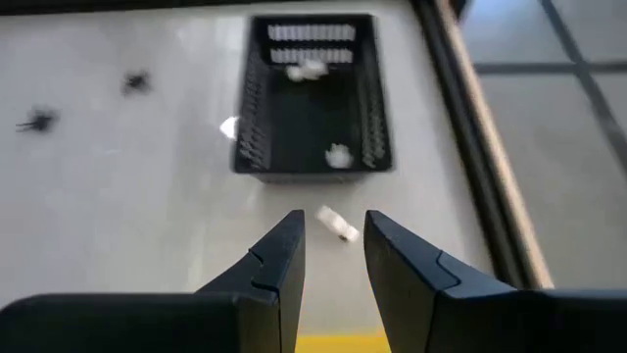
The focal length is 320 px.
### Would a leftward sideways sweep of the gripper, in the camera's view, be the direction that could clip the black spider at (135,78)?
Yes.

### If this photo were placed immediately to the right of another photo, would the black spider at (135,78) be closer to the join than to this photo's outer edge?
Yes.

